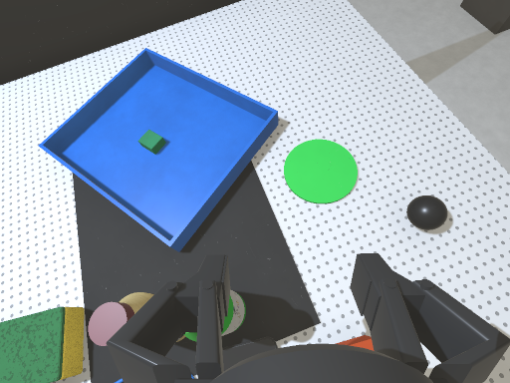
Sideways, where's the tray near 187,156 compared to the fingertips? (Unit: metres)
For the tray near 187,156: 0.125 metres left.
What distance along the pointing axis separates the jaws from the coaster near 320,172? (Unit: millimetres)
I'd say 255 millimetres.
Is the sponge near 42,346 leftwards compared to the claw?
yes
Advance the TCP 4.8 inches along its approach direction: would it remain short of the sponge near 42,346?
no
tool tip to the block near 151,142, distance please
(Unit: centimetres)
About 35.1 centimetres.
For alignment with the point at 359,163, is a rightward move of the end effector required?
yes
